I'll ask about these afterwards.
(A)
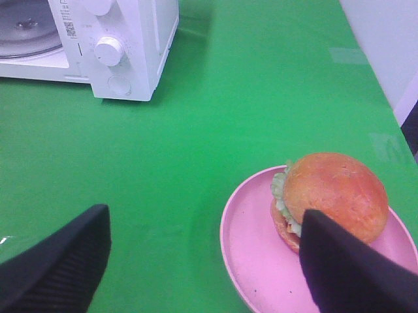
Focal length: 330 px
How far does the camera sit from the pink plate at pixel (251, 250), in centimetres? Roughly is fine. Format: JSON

{"result_cm": 38}

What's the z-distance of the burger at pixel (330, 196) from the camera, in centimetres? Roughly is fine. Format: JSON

{"result_cm": 32}

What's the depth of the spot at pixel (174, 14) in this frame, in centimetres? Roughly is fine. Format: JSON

{"result_cm": 66}

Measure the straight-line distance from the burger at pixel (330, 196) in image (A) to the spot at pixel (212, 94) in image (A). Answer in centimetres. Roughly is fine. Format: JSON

{"result_cm": 31}

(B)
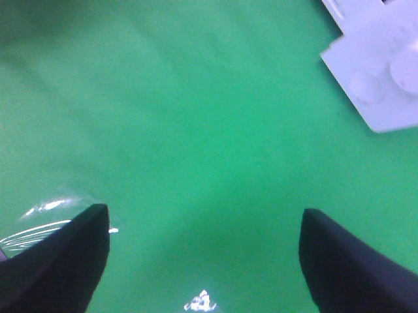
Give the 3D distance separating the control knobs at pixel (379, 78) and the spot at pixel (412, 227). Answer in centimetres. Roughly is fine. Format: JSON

{"result_cm": 16}

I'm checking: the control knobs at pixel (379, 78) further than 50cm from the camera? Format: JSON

{"result": false}

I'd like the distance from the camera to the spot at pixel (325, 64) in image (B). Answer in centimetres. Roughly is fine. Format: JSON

{"result_cm": 32}

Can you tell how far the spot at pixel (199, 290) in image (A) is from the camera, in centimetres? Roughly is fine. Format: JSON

{"result_cm": 35}

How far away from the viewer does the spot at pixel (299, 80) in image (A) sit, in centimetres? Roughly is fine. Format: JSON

{"result_cm": 60}

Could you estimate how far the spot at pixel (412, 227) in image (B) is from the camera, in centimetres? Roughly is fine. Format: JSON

{"result_cm": 32}

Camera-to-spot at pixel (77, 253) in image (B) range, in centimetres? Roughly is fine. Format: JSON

{"result_cm": 9}

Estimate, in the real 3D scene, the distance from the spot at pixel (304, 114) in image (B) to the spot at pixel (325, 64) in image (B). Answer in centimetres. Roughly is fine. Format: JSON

{"result_cm": 6}

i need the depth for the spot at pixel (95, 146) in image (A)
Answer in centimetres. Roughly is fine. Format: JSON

{"result_cm": 48}

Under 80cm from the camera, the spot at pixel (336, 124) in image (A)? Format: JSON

{"result": true}

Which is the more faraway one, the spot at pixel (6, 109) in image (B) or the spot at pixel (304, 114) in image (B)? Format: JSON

{"result": "spot at pixel (304, 114) in image (B)"}

